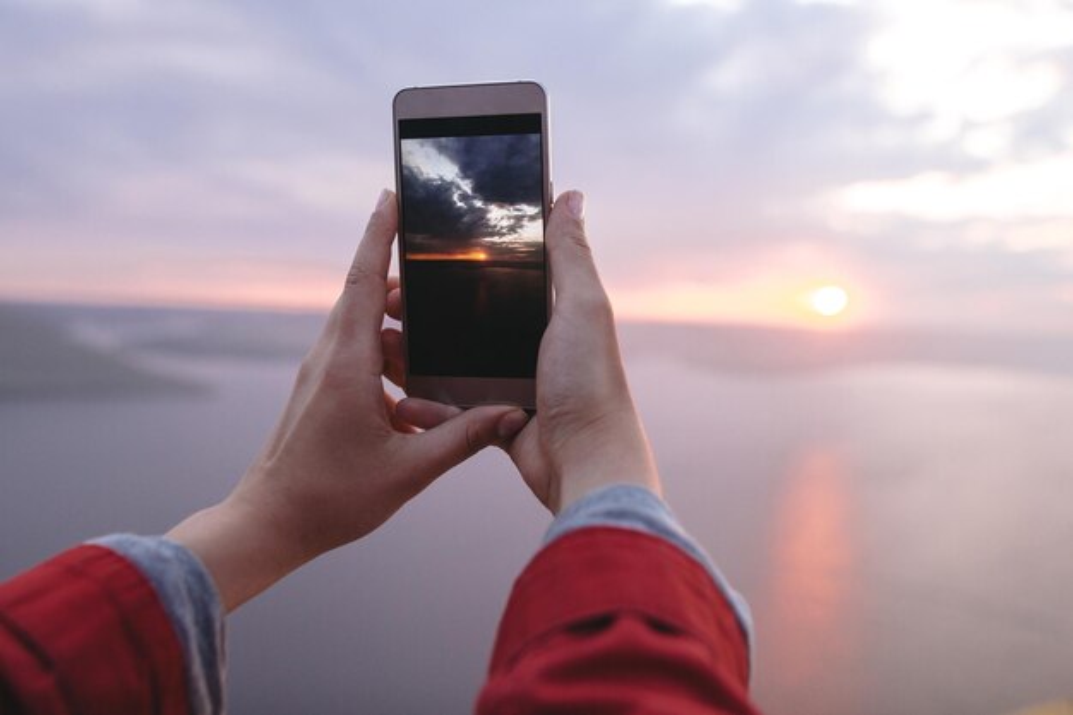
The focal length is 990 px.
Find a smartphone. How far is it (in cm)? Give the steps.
Position in the image: (472, 240)
Endpoints: (472, 86), (472, 405)
Apparent size = 405 - 86 = 319 px
Actual size ≈ 14.5 cm
Depth = focal length * actual size / apparent size = 990 * 14.5 / 319 = 45.0 cm
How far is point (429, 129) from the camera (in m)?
0.45
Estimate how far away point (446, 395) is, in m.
0.47
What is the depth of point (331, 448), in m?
0.42
